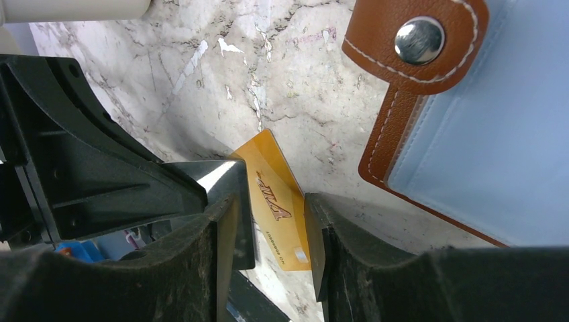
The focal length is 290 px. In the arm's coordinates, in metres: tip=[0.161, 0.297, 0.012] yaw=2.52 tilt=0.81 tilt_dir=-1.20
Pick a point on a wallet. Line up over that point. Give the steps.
Wallet: pixel (467, 150)
Where the gripper would land: (293, 186)
Offset right in the image ≈ 0.077 m
Offset up in the image ≈ 0.052 m
Image right, in the arm's axes = (cos(yaw), sin(yaw)) = (cos(2.52), sin(2.52)) = (-0.813, 0.582)
Image up, in the arm's axes = (-sin(yaw), cos(yaw)) = (-0.582, -0.813)
Move = offset right × image right + offset up × image up = 0.077 × (-0.813, 0.582) + 0.052 × (-0.582, -0.813) = (-0.093, 0.003) m
Target = tip + move = (0.161, 0.297) + (-0.093, 0.003) = (0.068, 0.300) m
Length of the move = √((-0.093)² + 0.003²) = 0.093 m
Already lined up (within 0.02 m)? 0.093 ≥ 0.02, so no
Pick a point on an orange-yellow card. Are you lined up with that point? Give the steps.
Orange-yellow card: pixel (277, 197)
Where the gripper would land: (293, 186)
Offset right in the image ≈ -0.011 m
Offset up in the image ≈ -0.013 m
Image right, in the arm's axes = (cos(yaw), sin(yaw)) = (cos(2.52), sin(2.52)) = (-0.813, 0.582)
Image up, in the arm's axes = (-sin(yaw), cos(yaw)) = (-0.582, -0.813)
Move = offset right × image right + offset up × image up = -0.011 × (-0.813, 0.582) + (-0.013) × (-0.582, -0.813) = (0.017, 0.004) m
Target = tip + move = (0.161, 0.297) + (0.017, 0.004) = (0.178, 0.301) m
Length of the move = √(0.017² + 0.004²) = 0.017 m
Lined up (within 0.02 m)? 0.017 < 0.02, so yes
